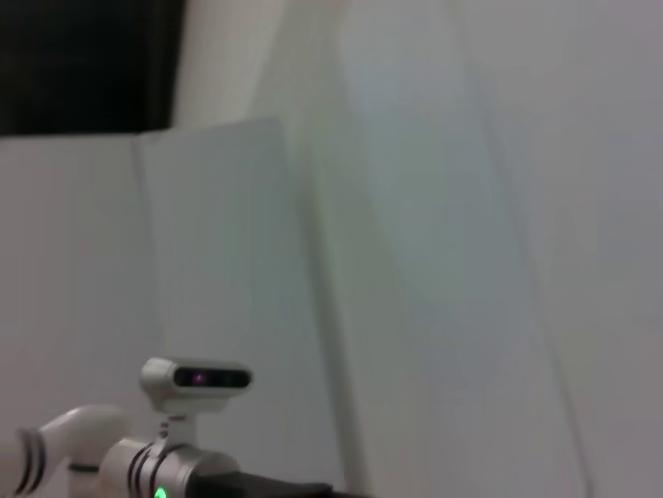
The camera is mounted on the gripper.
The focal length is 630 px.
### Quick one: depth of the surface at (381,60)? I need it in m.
1.025 meters

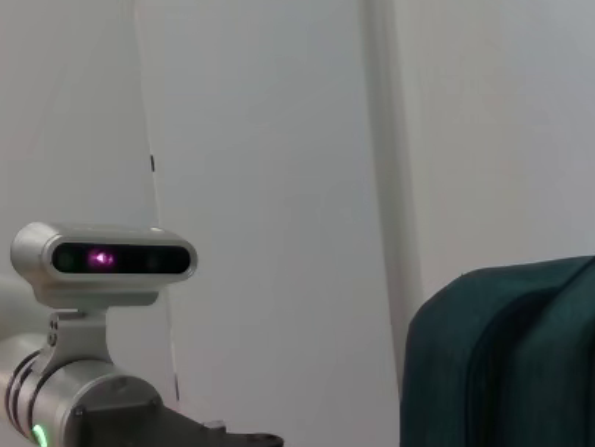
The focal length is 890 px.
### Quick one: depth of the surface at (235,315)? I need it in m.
1.416 meters

